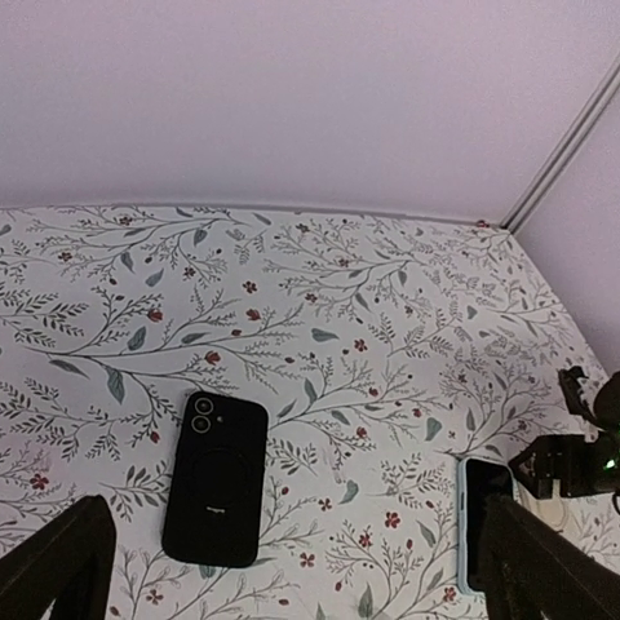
distance left right from fingers to the phone at [213, 506]?
A. left: 65 mm B. right: 65 mm
-> A
What depth does the camera see the phone at [213, 506] at?
A. 324 mm B. 557 mm
-> A
